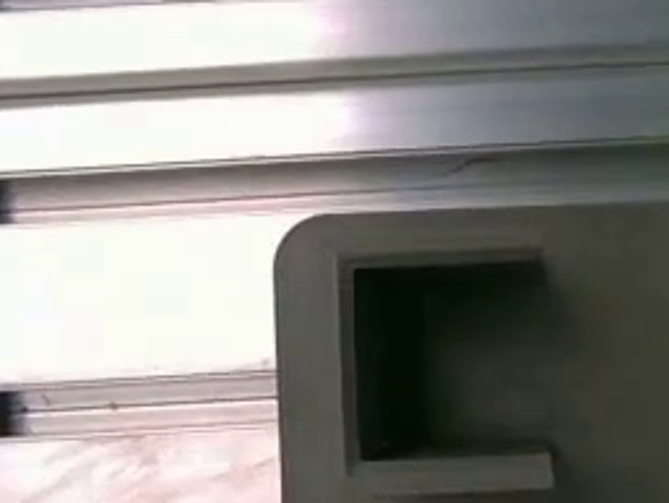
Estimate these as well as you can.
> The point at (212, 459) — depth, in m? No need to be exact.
0.20 m
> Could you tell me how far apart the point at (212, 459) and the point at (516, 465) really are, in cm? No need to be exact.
7 cm
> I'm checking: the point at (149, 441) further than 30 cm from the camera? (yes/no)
no
